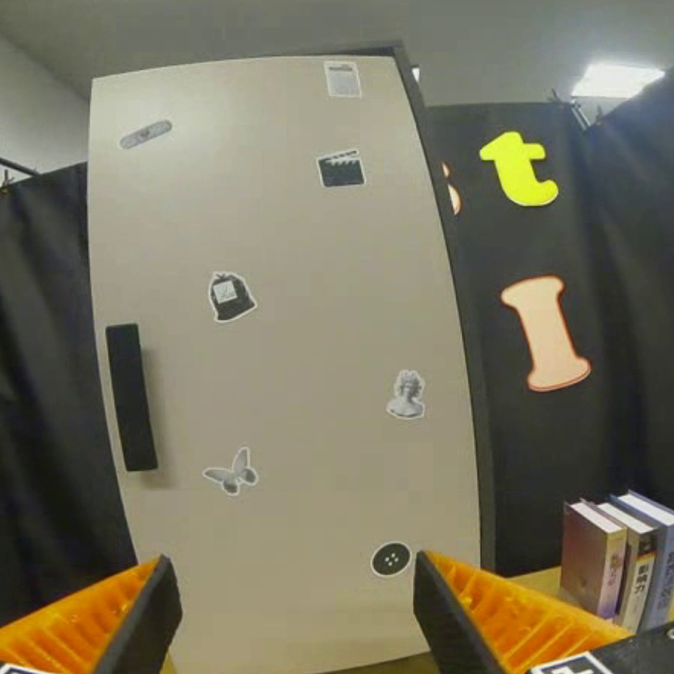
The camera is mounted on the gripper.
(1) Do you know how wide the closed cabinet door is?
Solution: The width across the closed cabinet door works out to 26.8 cm.
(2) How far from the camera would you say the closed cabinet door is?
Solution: The z-distance from the camera to the closed cabinet door is 35.8 cm.
